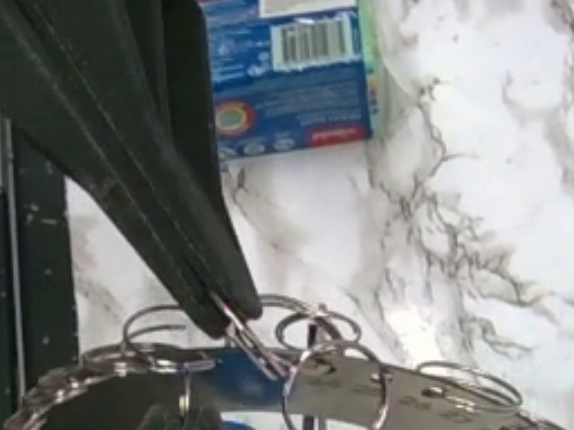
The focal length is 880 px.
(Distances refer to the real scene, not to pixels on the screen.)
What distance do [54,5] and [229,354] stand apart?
72 mm

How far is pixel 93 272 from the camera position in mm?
476

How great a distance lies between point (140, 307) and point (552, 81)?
0.255 meters

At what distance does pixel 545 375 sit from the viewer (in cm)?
41.1

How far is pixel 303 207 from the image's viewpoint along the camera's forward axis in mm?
479

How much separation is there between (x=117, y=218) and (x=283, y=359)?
4.3 cm

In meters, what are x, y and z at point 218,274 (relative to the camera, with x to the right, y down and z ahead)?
(-0.013, 0.011, 0.164)

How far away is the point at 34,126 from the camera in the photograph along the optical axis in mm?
152

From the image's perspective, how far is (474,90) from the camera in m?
0.505

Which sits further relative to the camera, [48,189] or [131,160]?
[48,189]

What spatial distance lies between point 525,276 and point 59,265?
0.248 meters

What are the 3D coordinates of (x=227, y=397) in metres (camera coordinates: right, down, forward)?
(-0.012, 0.038, 0.179)

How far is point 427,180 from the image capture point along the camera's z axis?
478 millimetres

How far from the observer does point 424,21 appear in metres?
0.538

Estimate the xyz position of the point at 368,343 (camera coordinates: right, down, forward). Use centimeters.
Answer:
(4.0, 6.4, 43.2)

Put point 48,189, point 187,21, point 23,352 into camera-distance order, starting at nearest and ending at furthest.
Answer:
point 187,21 → point 23,352 → point 48,189

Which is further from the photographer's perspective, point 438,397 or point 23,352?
point 23,352

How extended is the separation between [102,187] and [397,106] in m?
0.367

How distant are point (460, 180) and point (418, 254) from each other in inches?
1.96

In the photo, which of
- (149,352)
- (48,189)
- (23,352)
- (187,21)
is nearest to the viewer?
(149,352)

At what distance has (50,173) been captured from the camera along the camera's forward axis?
20.62 inches

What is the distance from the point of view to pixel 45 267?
486 millimetres
